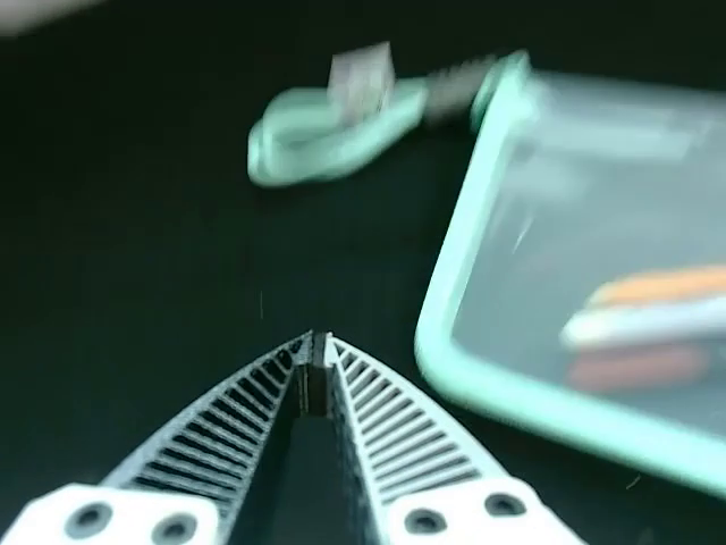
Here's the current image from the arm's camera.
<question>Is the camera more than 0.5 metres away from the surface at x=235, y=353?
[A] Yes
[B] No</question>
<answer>B</answer>
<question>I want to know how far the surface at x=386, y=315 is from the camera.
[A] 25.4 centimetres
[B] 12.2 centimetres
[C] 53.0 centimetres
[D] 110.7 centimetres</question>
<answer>A</answer>
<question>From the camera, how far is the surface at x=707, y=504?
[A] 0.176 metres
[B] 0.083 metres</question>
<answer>A</answer>
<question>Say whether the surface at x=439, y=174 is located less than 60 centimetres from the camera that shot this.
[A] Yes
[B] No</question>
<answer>A</answer>
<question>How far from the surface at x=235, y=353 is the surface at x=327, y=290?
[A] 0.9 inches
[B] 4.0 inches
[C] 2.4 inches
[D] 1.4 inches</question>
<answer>C</answer>
